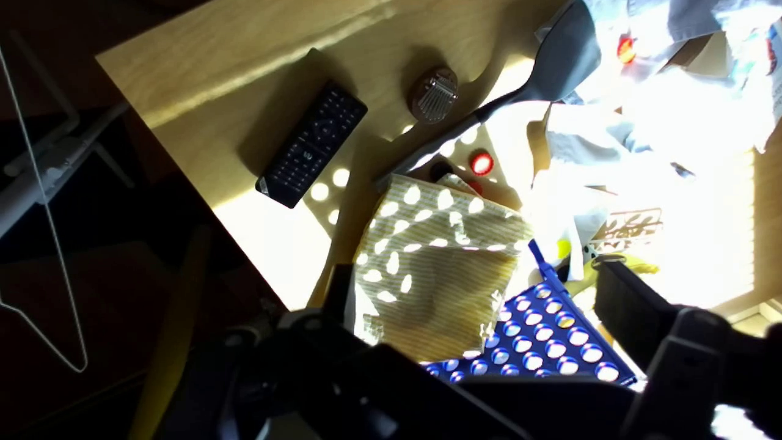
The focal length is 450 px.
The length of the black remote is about 15.8 centimetres.
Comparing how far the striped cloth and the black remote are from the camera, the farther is the striped cloth.
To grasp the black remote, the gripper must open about 5.5 centimetres.
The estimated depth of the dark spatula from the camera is 50.7 centimetres.
